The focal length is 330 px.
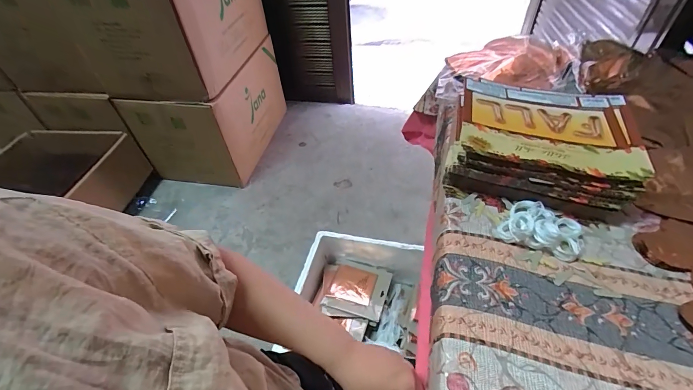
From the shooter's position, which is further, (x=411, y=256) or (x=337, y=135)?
(x=337, y=135)

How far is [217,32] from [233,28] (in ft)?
0.281

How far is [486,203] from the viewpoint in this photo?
424 millimetres

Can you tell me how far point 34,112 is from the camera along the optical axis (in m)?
1.360

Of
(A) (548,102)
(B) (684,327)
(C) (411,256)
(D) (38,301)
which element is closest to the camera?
(D) (38,301)

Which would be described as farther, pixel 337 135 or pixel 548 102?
pixel 337 135

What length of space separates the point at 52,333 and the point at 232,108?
138.5cm

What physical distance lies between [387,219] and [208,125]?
820mm

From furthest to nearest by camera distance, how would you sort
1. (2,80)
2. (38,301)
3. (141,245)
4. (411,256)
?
(2,80) > (411,256) > (141,245) > (38,301)

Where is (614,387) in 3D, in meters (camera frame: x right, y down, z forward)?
(0.231, 0.166, 0.290)

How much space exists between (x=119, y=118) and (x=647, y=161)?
158.3 cm

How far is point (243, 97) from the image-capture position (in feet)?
4.515

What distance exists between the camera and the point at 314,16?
68.05 inches

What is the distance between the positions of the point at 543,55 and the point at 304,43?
4.785 ft

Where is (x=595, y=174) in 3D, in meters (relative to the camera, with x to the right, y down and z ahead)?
(0.280, -0.023, 0.381)

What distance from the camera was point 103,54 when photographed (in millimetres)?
1096

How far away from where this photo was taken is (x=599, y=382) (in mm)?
293

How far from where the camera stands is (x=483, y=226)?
15.82 inches

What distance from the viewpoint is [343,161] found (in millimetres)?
1577

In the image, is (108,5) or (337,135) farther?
(337,135)

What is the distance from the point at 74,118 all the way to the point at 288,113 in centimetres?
92.0

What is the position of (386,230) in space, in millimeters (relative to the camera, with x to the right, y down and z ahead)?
(157, 141, 1317)

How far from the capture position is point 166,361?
19.2 cm
